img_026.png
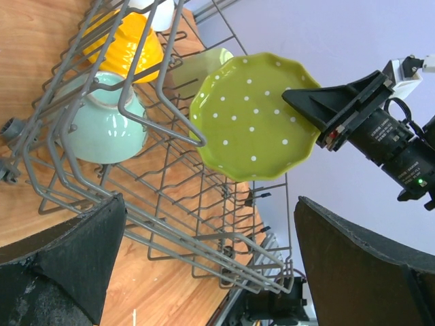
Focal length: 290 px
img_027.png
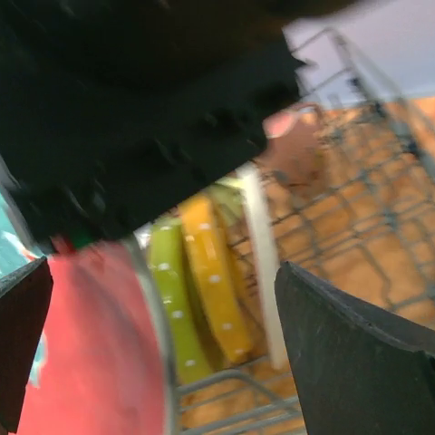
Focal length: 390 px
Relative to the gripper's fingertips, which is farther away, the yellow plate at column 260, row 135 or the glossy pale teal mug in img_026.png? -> yellow plate
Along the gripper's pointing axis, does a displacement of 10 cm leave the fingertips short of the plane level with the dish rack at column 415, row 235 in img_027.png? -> yes
